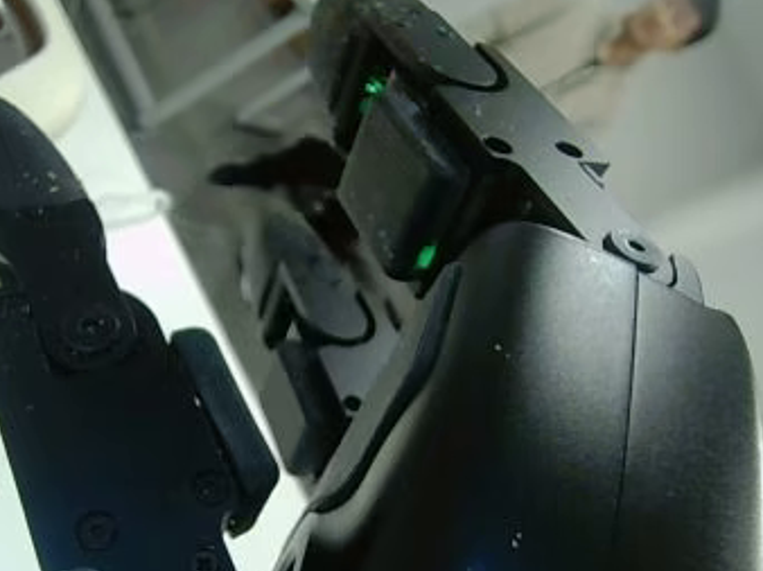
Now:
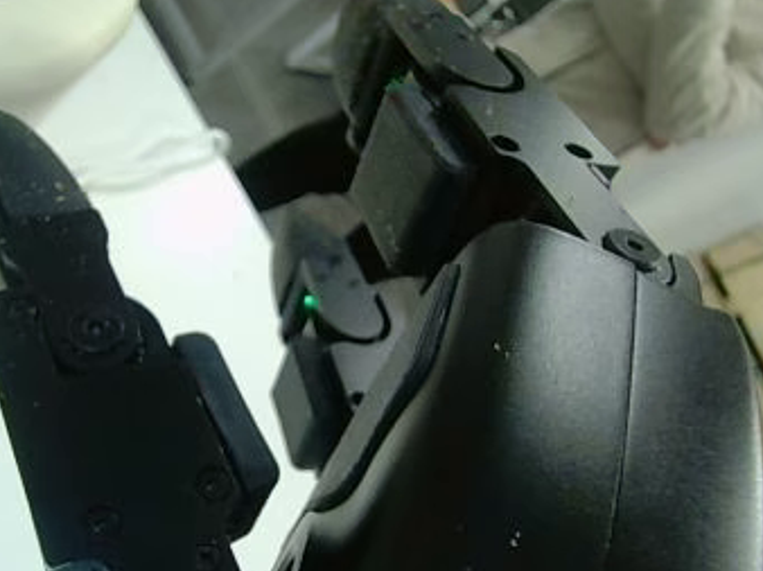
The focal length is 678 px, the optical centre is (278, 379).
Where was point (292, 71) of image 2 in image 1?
[242, 127]
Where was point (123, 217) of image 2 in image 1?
hidden
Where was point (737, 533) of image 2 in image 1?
on the gripper
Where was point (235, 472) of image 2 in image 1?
on the gripper
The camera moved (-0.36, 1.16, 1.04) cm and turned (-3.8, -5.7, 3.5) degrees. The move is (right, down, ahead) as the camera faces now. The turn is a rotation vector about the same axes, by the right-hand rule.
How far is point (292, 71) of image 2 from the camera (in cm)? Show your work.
In image 1: (242, 127)
Lens distortion: small
With the camera's turn undone = (242, 127) rotated by (3.8, 5.7, -3.5) degrees = (292, 76)
Parallax in y = 76 - 71 = 5 px, too small to triangulate
Depth: about 294.5 cm
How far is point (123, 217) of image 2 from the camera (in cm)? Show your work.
In image 1: hidden, so can't triangulate
Depth: about 42.2 cm
